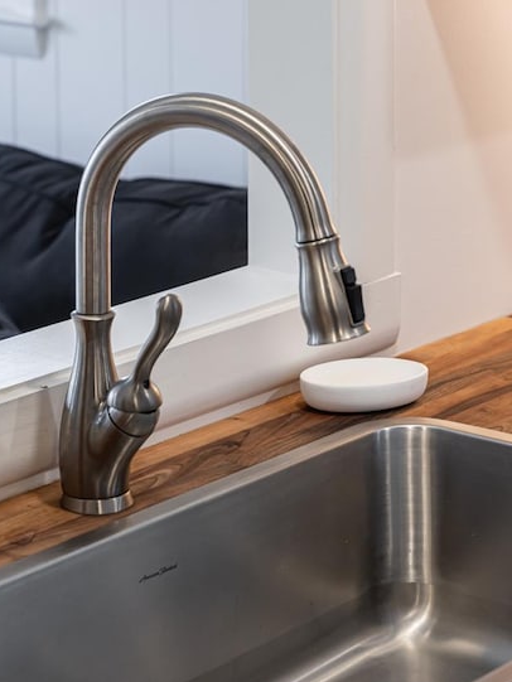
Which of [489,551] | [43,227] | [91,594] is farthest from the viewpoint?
[43,227]

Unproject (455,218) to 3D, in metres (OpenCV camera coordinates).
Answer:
(0.22, -0.14, 1.84)

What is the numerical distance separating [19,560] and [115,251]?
44.2 inches

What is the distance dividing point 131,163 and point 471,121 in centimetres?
106

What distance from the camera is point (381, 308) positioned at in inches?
69.1

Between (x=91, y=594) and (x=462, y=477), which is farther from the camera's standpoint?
(x=462, y=477)

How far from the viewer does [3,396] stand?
1397mm

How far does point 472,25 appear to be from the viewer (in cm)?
180

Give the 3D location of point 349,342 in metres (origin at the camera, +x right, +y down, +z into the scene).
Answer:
(0.10, 0.00, 1.72)

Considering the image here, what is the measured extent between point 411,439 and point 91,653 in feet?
1.35

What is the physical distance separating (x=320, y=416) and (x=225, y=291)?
17 cm

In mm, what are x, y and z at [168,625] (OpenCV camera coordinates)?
(-74, 239, 1373)

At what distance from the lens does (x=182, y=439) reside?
157cm

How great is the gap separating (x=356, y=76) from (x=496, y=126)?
0.26 meters

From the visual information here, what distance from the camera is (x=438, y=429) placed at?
61.5 inches

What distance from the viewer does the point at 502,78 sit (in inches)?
73.0

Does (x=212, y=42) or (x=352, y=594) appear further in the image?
(x=212, y=42)

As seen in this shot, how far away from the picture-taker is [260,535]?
145 cm

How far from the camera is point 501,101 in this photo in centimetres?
186

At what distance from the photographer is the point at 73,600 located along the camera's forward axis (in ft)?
4.24

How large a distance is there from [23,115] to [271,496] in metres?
1.63

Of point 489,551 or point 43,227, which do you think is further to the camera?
point 43,227

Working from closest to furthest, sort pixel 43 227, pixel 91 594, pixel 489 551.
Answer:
pixel 91 594, pixel 489 551, pixel 43 227
